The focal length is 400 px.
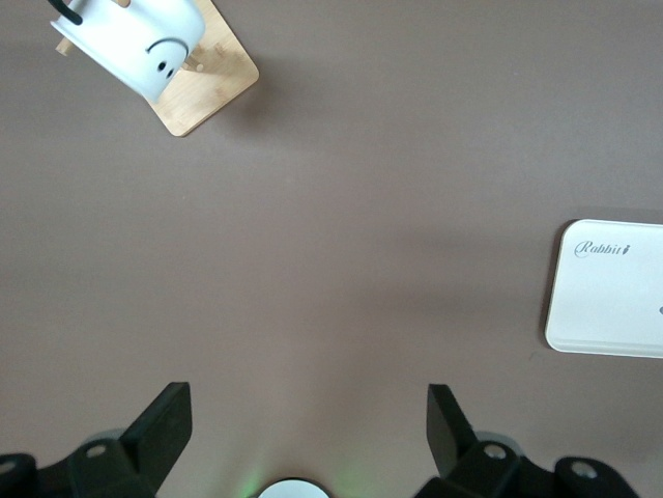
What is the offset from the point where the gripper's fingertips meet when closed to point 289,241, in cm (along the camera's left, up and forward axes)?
(6.1, 8.1, 47.1)

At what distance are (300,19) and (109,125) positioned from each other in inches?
12.87

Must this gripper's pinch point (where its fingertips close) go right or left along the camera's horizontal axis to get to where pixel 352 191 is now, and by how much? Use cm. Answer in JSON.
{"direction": "right", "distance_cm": 3.8}

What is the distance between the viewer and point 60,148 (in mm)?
609

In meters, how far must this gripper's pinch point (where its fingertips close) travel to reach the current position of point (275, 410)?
0.572

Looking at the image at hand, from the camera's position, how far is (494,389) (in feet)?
2.241

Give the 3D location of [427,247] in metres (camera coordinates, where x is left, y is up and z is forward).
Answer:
(-0.147, 0.009, 0.638)

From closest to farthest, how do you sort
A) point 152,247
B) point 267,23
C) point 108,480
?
1. point 108,480
2. point 267,23
3. point 152,247

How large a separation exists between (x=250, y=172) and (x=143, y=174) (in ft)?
0.542

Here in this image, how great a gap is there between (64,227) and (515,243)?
0.716m

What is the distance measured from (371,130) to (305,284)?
0.261 metres

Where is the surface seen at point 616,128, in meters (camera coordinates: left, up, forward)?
(-0.428, 0.190, 0.604)

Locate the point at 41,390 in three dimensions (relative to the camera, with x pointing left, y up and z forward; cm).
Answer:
(50.2, -23.5, 68.2)

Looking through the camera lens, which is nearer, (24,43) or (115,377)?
(24,43)

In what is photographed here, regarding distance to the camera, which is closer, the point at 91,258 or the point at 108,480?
the point at 108,480

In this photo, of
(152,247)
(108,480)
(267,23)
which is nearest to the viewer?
(108,480)

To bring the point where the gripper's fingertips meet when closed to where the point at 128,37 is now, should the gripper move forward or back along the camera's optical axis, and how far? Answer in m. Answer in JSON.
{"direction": "forward", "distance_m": 0.150}

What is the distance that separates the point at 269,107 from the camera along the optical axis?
598 millimetres

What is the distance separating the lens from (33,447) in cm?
70.2

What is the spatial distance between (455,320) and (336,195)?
282 millimetres

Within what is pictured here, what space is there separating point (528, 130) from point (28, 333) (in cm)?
86.8

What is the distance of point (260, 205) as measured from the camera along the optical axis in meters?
0.625

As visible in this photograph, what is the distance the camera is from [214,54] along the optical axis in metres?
0.575

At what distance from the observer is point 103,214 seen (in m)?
0.627

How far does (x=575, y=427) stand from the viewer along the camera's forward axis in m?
0.697

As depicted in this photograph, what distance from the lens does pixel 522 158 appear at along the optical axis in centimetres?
61.2

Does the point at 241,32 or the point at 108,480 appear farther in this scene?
the point at 241,32
